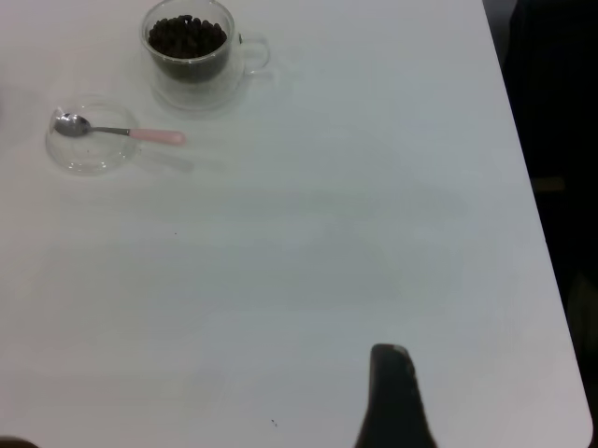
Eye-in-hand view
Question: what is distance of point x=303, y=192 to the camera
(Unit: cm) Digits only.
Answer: 54

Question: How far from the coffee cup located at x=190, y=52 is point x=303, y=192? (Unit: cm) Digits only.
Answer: 17

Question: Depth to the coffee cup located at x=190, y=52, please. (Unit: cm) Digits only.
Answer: 54

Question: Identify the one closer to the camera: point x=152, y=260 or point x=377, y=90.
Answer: point x=152, y=260

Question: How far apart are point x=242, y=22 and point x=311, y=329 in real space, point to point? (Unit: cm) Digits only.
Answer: 37

